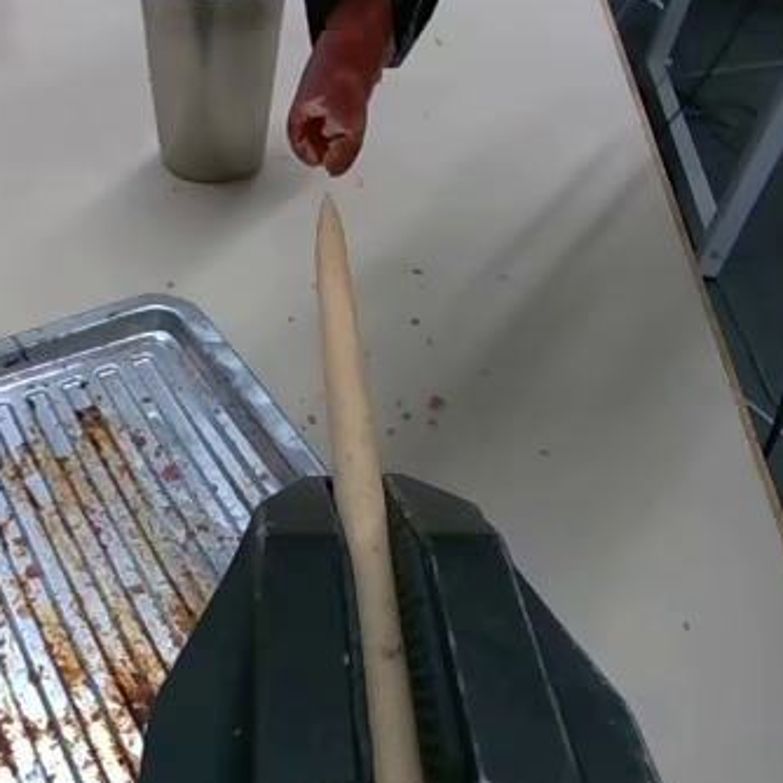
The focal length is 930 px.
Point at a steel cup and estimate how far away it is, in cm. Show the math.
Position in the image: (214, 52)
Edges: (149, 65), (277, 46)
Size in pixels = √((277 − 149)² + (65 − 46)²) = 129 px
Real size ≈ 5.1 cm
Depth = focal length × real size / size in pixels = 930 × 5.1 / 129 = 36.8 cm
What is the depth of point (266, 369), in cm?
31.4
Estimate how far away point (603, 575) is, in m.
0.263
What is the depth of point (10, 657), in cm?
22.9
